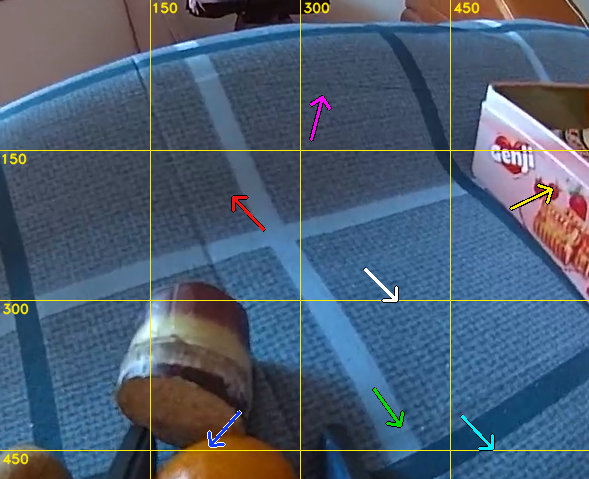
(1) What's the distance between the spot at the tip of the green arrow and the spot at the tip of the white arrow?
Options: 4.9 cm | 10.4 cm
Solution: 4.9 cm
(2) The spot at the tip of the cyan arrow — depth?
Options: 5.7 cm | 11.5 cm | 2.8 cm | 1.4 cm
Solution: 11.5 cm
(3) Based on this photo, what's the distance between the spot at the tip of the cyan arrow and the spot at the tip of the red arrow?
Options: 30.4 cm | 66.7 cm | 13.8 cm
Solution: 13.8 cm
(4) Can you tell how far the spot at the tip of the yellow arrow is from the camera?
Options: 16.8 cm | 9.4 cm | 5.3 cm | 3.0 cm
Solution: 16.8 cm
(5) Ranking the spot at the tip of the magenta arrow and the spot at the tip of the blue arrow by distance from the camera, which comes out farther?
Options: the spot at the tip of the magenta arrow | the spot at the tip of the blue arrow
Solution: the spot at the tip of the magenta arrow
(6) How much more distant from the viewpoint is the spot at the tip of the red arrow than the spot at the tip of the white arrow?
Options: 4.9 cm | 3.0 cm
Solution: 3.0 cm
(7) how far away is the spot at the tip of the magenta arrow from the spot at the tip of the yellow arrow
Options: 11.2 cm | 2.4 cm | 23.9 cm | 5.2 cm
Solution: 11.2 cm
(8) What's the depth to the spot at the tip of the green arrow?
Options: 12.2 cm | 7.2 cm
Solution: 12.2 cm
